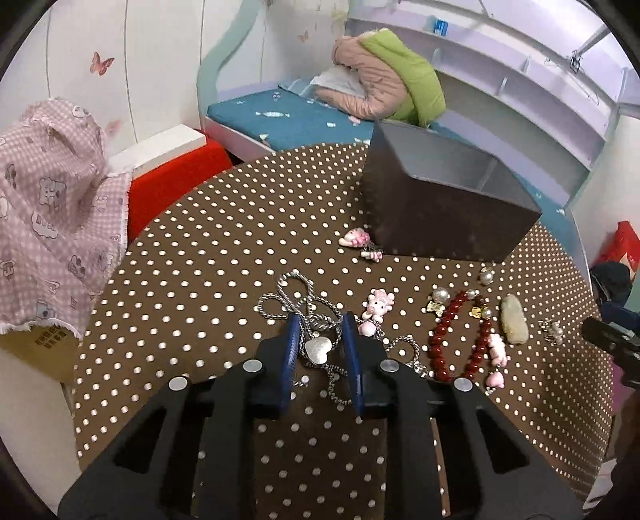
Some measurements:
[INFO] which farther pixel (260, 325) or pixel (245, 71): pixel (245, 71)
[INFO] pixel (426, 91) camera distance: 96.8 centimetres
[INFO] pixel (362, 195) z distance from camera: 22.1 centimetres
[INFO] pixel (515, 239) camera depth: 16.5 centimetres
